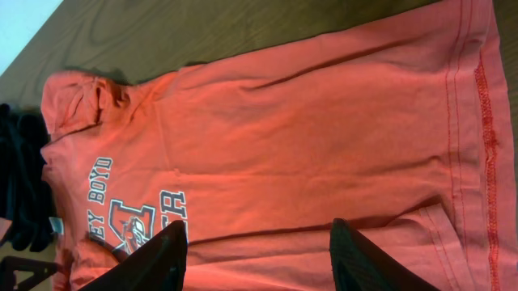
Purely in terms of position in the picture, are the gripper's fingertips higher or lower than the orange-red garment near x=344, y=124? Lower
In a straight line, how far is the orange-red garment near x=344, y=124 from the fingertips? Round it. Around 0.20 metres
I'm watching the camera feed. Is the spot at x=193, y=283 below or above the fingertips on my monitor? Below
